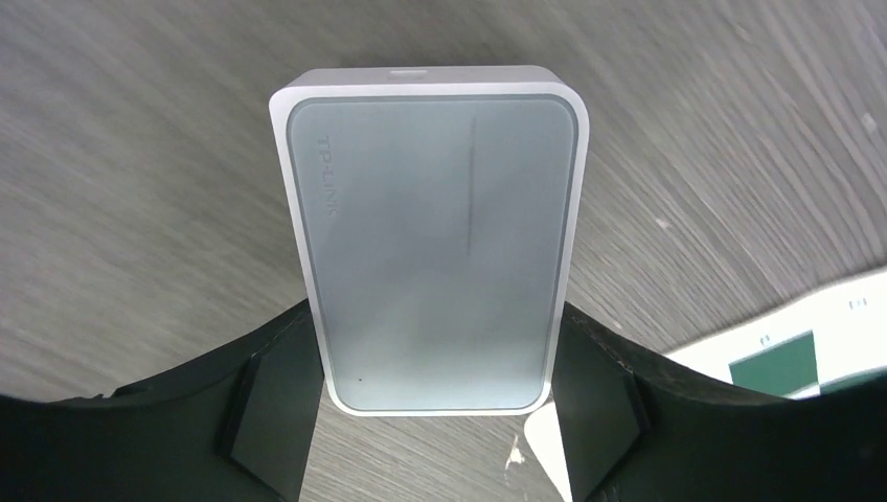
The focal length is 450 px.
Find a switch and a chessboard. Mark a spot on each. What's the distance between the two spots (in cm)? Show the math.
Switch: pixel (429, 240), depth ≈ 11.2 cm
Chessboard: pixel (795, 361), depth ≈ 19.8 cm
Offset in the image plane ≈ 16.8 cm
Depth offset = 19.8 − 11.2 = 8.6 cm
Distance = √(offset in the image plane² + depth offset²) = √(16.8² + 8.6²) = 18.9 cm
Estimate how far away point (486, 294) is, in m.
0.120
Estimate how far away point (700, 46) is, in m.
0.135
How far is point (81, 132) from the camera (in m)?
0.130
